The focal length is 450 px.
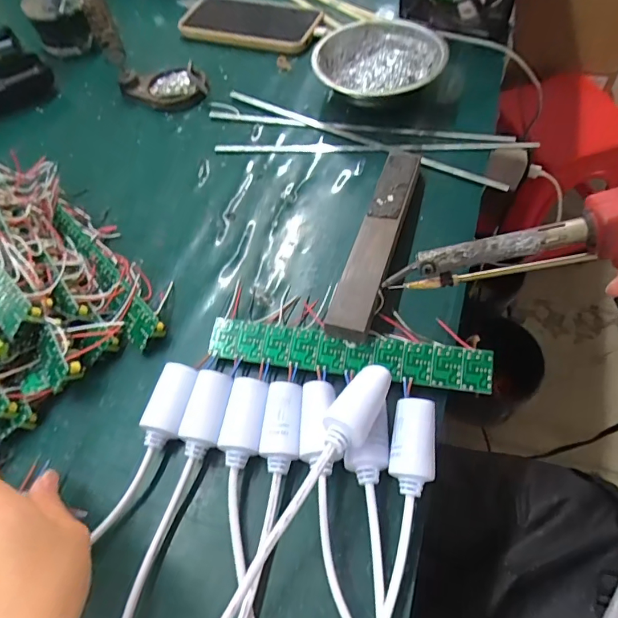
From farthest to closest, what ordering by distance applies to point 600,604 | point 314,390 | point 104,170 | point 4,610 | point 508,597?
point 104,170, point 508,597, point 600,604, point 314,390, point 4,610

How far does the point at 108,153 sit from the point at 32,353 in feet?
0.79

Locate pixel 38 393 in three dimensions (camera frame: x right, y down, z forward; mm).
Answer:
(-182, 57, 315)

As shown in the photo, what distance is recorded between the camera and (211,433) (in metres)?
0.28

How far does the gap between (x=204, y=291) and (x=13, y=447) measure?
16.5 centimetres

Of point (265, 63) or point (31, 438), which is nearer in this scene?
point (31, 438)

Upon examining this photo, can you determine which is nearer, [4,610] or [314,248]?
[4,610]

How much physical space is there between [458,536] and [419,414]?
0.627ft

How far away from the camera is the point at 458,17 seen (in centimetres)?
50.5

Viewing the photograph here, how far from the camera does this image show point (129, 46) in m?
0.77

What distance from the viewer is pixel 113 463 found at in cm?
29.9

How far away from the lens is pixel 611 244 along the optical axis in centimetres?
21.6

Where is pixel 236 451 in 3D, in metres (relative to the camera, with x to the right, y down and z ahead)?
(-0.043, 0.085, 0.273)

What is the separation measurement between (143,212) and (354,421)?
11.24 inches

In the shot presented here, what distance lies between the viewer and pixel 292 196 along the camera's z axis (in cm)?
40.1

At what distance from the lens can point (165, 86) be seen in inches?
20.25

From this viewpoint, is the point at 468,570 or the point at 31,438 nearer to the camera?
the point at 31,438

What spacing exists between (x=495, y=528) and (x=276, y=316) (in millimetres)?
264

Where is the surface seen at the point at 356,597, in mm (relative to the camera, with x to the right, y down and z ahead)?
(26, 154, 242)

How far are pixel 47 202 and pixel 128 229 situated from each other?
64mm

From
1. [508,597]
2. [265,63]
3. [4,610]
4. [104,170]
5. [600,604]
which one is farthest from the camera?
[265,63]

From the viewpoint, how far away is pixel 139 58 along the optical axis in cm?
78.1

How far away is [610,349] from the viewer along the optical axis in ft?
3.26
